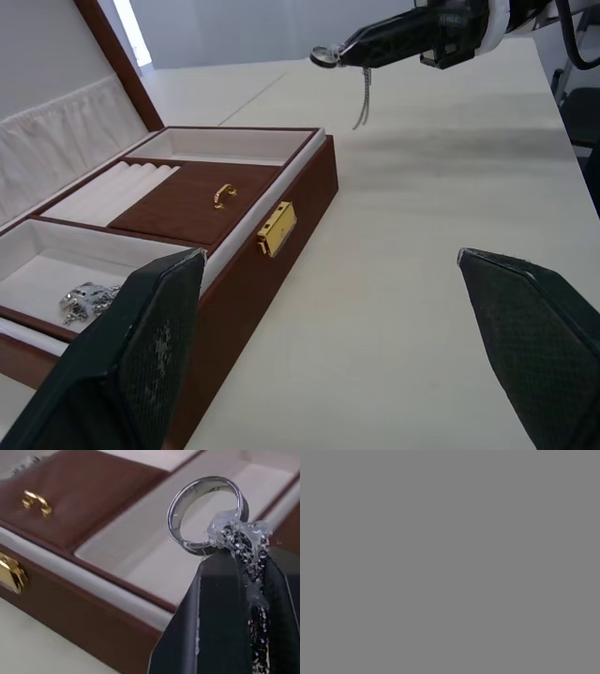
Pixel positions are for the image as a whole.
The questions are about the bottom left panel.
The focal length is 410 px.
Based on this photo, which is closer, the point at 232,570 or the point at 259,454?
the point at 232,570

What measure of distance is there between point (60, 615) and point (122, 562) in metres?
0.04

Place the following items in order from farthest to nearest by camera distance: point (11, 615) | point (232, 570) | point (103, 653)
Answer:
point (11, 615) → point (103, 653) → point (232, 570)

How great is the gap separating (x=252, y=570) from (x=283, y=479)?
17.1cm

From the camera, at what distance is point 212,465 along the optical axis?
9.63 inches

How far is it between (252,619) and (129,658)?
0.369ft

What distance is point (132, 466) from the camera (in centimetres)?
23.7

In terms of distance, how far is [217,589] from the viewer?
2.81 inches

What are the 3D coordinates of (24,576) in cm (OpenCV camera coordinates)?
(-5.8, 0.6, 20.6)

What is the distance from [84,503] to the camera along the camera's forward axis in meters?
0.21

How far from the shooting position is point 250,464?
261 millimetres

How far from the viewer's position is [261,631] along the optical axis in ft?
0.27

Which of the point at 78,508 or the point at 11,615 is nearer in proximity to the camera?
the point at 78,508

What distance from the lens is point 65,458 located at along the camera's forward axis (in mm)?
254

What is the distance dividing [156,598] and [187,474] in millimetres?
98

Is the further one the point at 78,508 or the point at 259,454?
the point at 259,454

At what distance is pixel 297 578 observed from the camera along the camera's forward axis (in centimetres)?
7.3

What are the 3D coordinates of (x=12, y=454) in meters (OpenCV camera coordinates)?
(-0.099, -0.078, 0.308)

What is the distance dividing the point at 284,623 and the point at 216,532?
33 millimetres

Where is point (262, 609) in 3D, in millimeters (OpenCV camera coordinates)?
(23, 10, 82)

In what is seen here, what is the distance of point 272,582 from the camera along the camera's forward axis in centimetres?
8.1

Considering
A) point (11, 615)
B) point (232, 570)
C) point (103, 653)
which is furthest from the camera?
point (11, 615)
